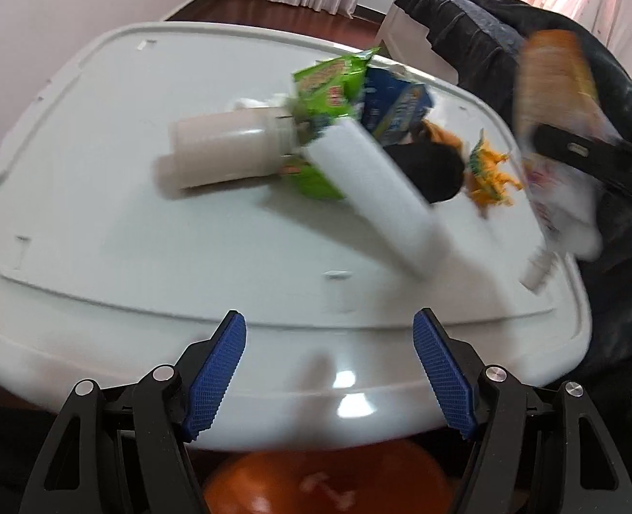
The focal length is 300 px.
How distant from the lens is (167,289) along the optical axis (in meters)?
0.15

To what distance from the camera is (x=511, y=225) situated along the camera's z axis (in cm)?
26.8

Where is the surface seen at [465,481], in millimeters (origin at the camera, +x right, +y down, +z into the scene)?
(32, 51, 45)

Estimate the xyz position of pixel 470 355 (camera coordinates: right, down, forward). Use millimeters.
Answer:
(48, 32, 81)

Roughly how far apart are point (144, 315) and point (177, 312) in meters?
0.02

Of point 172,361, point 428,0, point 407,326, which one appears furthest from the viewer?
point 428,0

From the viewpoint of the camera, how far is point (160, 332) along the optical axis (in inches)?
5.44

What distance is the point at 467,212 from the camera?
0.828ft

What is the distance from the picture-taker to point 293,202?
7.93 inches

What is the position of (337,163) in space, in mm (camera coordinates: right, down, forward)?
(11, -50, 152)

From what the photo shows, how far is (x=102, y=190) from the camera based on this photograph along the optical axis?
0.16 m

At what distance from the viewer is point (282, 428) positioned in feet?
0.43

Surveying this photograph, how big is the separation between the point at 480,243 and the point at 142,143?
298 millimetres

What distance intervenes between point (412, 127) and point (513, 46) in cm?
44.4

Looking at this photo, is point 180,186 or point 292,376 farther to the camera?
point 180,186

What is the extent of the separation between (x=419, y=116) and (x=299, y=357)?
0.685ft

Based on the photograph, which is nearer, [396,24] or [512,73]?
[512,73]

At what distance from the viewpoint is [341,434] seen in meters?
0.14

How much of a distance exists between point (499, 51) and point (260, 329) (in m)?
0.64

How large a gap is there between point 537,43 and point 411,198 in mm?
134

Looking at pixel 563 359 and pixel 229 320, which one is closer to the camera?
pixel 229 320

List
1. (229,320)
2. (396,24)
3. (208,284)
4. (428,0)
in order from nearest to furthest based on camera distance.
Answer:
(229,320)
(208,284)
(428,0)
(396,24)

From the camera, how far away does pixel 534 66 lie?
11.4 cm
